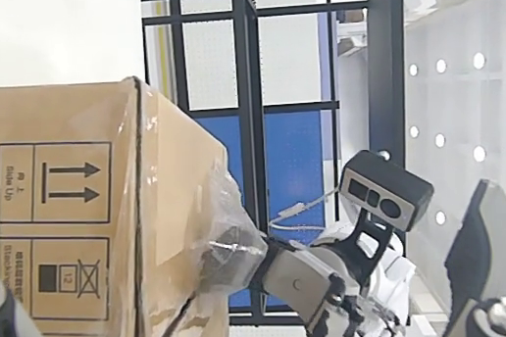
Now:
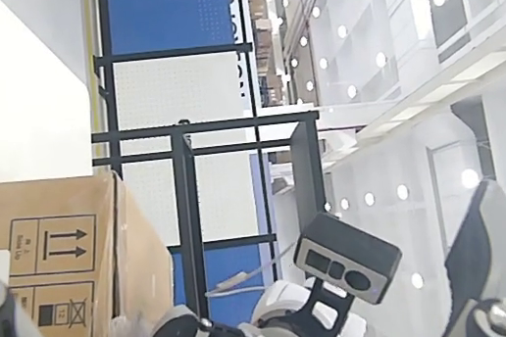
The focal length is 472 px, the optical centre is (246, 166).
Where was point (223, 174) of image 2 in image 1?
[287, 36]
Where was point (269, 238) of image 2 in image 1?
[331, 105]
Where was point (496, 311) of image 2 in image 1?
on the gripper
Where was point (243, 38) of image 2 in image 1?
out of view
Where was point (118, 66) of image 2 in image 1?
out of view
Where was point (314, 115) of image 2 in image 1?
out of view
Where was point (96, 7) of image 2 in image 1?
out of view
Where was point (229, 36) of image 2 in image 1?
out of view
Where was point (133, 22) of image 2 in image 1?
out of view
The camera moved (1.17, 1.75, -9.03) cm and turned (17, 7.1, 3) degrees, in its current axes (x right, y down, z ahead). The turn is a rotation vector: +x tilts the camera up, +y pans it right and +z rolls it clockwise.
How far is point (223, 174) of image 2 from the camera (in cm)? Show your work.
Match in image 1: (287, 36)
Lens distortion: small
Without the rotation = (287, 36) rotated by (-17, -7.1, -3) degrees = (225, 179)
Parallax in y = 179 − 174 = 5 px, too small to triangulate
Depth by eye ≈ 326.9 cm
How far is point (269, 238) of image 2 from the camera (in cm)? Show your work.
Match in image 1: (331, 105)
Lens distortion: small
Without the rotation = (331, 105) rotated by (-17, -7.1, -3) degrees = (272, 243)
Parallax in y = 243 − 238 = 5 px, too small to triangulate
Depth by eye ≈ 321.0 cm
